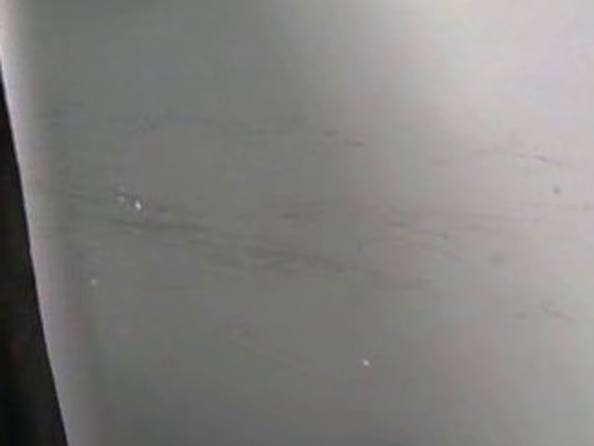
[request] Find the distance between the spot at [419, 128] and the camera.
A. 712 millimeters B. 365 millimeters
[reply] A
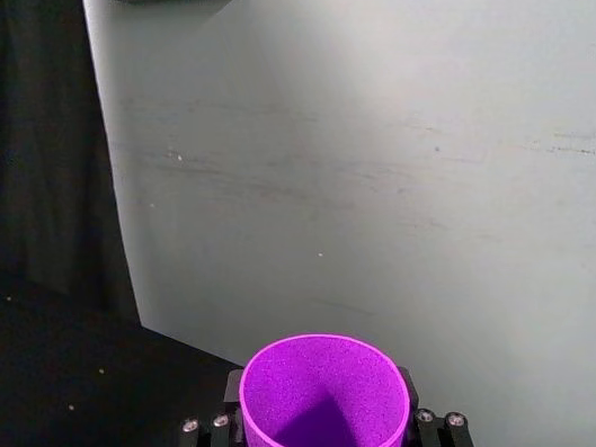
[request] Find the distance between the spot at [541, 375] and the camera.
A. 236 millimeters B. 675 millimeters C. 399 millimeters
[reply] B
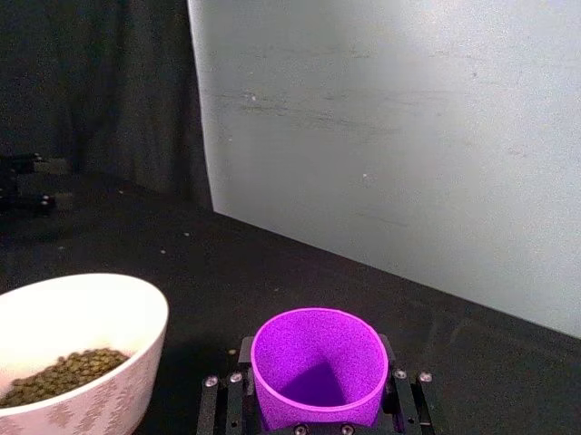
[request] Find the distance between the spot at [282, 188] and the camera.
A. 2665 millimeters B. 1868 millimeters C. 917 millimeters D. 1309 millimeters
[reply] C
